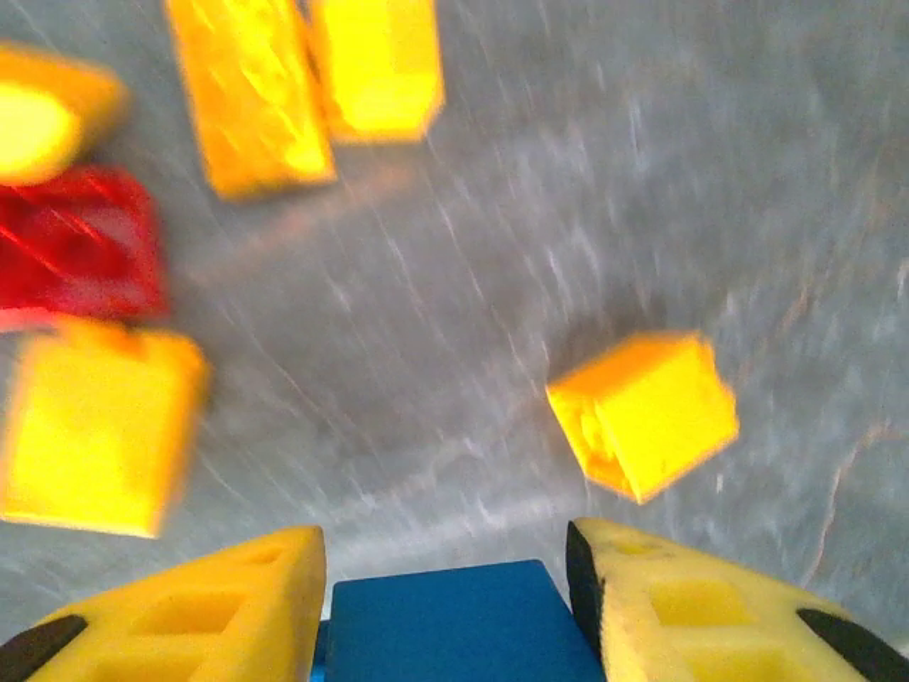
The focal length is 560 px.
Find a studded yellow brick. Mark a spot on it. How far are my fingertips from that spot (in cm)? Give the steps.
Where the fingertips would meet: at (454, 549), depth ≈ 9.4 cm
Studded yellow brick: at (377, 53), depth ≈ 13.7 cm
Forward = object depth - fingertip depth = 13.7 - 9.4 = 4.3 cm
Right of the fingertips ≈ -1.9 cm
Down from the fingertips ≈ -10.6 cm
Total distance = √(forward² + right² + down²) = √(4.3² + (-1.9)² + (-10.6)²) = 11.6 cm
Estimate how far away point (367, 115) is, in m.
0.150
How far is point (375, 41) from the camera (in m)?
0.137
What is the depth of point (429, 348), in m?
0.171
